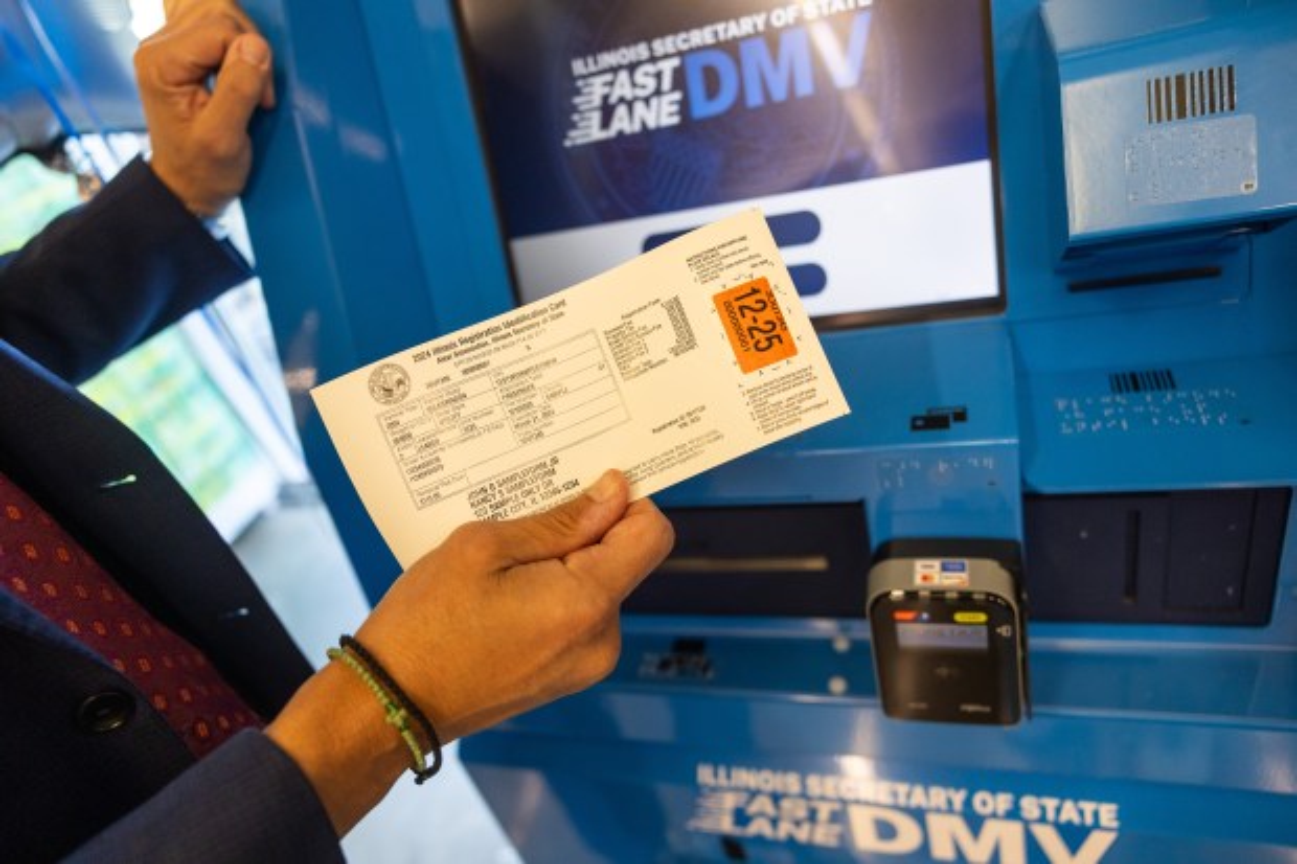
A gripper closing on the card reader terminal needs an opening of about 0.083 meters.
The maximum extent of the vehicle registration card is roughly 0.220 meters.
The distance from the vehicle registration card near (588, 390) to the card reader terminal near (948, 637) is 0.225 meters.
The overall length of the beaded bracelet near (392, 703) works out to 0.065 meters.
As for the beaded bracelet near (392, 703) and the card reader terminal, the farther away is the card reader terminal.
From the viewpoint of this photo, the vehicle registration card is 0.503 meters away.
